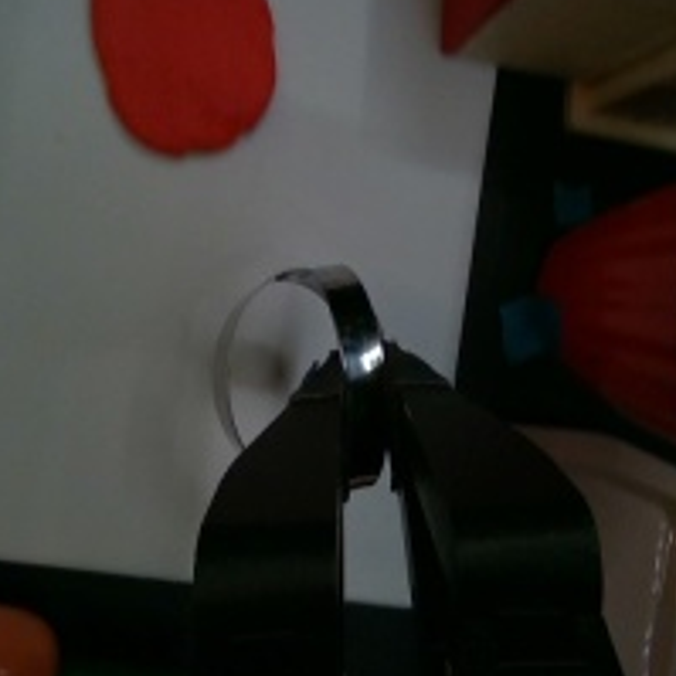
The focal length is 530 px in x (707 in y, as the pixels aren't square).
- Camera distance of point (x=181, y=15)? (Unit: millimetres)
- about 213 mm
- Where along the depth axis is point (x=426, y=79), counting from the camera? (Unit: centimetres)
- about 24.8 cm
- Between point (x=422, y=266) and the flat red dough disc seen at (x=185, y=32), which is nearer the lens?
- the flat red dough disc seen at (x=185, y=32)
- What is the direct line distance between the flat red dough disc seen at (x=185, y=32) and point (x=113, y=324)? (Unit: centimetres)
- about 9.5 cm
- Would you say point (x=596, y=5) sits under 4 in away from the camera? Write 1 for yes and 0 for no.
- 0
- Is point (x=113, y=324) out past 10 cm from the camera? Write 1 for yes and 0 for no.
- 1
